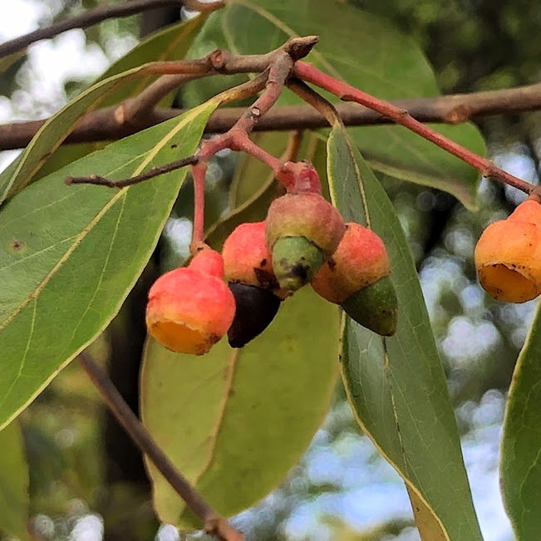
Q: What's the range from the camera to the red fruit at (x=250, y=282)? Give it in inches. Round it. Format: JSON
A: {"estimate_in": 7}
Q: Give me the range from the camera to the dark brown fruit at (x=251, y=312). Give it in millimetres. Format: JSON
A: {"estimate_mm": 178}
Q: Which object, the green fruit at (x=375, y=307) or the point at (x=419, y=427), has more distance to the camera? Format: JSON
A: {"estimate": "point at (x=419, y=427)"}
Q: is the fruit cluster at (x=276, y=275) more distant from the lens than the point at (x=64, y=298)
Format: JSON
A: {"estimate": false}
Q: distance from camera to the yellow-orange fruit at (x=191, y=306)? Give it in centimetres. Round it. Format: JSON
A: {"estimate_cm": 17}
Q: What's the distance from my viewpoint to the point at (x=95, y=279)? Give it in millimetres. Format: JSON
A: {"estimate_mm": 200}
